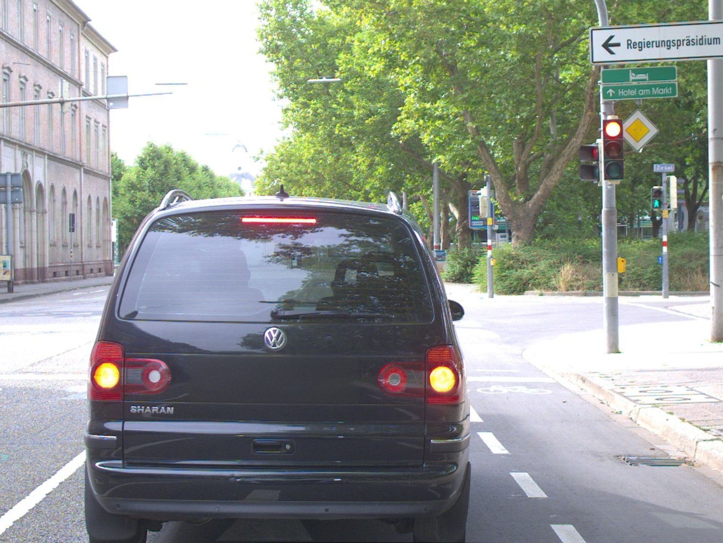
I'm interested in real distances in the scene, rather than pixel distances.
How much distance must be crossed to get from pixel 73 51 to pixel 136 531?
6976cm

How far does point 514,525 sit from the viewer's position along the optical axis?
27.9 ft

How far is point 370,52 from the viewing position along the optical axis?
59999mm

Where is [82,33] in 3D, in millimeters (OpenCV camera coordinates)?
(-13929, -11809, 77313)

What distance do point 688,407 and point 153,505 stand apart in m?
8.33

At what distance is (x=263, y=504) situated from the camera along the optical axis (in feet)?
21.0

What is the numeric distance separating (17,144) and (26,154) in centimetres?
229

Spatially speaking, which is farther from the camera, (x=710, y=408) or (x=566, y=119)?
(x=566, y=119)

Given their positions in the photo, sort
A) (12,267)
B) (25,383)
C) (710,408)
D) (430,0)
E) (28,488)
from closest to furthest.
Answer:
(28,488) < (710,408) < (25,383) < (430,0) < (12,267)

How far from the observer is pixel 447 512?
642 centimetres

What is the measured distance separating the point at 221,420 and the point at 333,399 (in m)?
0.48

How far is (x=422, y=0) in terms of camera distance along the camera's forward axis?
43.5m

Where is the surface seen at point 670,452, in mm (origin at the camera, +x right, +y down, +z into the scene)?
(2355, 1367, 11833)

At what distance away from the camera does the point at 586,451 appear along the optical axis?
38.8ft

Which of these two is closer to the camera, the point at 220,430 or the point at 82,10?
the point at 220,430

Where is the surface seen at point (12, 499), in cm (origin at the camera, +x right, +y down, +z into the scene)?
(-207, 134, 917)

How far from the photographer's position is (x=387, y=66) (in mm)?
51200

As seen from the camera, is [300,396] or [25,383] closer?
[300,396]

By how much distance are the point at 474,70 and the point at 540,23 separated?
9.40 meters

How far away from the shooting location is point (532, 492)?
965cm

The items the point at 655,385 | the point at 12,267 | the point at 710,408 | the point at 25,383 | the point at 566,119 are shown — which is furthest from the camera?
the point at 12,267

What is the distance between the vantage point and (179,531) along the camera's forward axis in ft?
21.8

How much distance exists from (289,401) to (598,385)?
10525 millimetres
